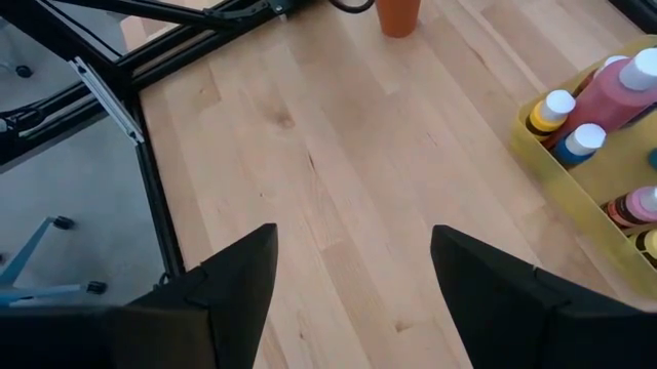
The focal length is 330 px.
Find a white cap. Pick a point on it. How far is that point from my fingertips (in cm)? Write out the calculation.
Where the fingertips would meet: pixel (359, 239), depth ≈ 10.9 cm
White cap: pixel (638, 76), depth ≈ 27.7 cm
Ahead = object depth - fingertip depth = 27.7 - 10.9 = 16.8 cm
Right of the fingertips ≈ 25.1 cm
Down from the fingertips ≈ -10.7 cm
Total distance = sqrt(ahead^2 + right^2 + down^2) = sqrt(16.8^2 + 25.1^2 + (-10.7)^2) = 32.0 cm
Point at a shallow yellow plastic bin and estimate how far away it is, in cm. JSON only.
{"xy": [617, 172], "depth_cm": 40.0}
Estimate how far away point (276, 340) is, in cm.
42.5
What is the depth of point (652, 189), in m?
0.306
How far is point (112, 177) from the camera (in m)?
1.614
